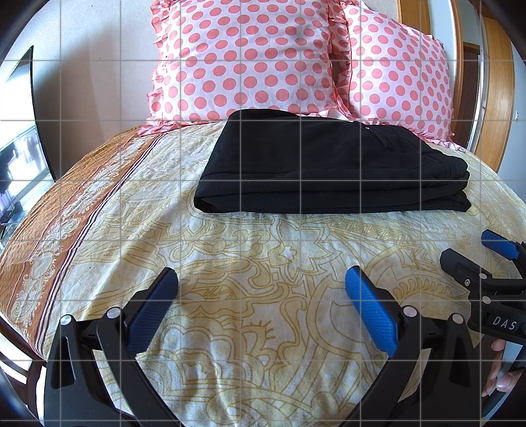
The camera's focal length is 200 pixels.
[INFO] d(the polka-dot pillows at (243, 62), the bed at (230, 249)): 40.5 centimeters
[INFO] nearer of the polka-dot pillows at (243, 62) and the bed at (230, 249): The bed
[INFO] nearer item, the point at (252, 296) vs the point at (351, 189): The point at (252, 296)
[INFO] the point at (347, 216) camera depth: 15.6 centimeters
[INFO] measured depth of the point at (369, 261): 11.9 centimeters
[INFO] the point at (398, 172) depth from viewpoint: 14.6 centimeters
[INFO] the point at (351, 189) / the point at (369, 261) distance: 5.7 centimeters
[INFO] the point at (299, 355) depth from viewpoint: 7.9 centimeters
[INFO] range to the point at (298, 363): 7.6 centimeters
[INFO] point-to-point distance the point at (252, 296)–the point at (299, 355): 4.2 centimeters
